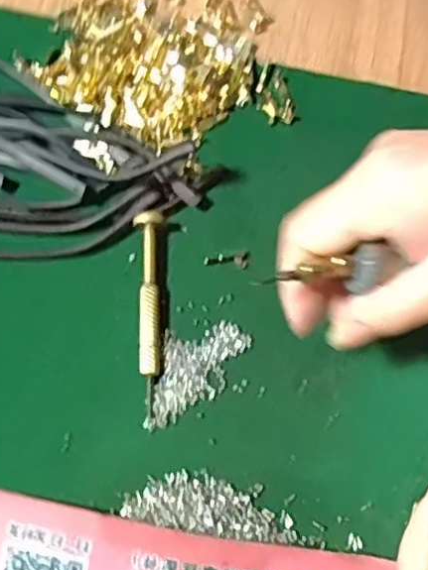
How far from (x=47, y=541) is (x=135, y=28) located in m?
0.252

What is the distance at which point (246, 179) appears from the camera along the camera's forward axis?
1.063 ft

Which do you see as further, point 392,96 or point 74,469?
point 392,96

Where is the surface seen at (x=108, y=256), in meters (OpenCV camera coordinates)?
(-0.050, -0.012, 0.313)

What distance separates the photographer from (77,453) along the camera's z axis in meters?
0.288

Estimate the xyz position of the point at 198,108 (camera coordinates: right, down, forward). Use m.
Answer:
(-0.007, -0.085, 0.331)

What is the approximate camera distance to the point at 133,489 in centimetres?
27.9

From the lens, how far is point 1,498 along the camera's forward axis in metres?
0.273

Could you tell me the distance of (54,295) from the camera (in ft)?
1.021

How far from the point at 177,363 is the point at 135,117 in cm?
12.2

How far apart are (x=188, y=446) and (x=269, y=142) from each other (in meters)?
0.155

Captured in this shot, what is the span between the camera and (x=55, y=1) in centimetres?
35.8

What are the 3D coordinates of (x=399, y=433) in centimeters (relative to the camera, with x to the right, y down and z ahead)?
(8.4, 6.8, 28.4)

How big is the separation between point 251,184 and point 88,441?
14.6cm

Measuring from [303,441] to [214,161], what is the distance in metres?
0.144

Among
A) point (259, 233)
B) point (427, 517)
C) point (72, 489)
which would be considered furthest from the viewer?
point (259, 233)

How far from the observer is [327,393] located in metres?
0.291

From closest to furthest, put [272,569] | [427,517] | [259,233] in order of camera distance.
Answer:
[427,517]
[272,569]
[259,233]

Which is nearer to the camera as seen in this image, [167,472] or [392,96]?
[167,472]

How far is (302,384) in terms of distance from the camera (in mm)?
293

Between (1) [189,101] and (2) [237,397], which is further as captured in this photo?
(1) [189,101]

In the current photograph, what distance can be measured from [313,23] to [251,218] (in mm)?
115

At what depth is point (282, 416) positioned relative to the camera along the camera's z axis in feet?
0.945
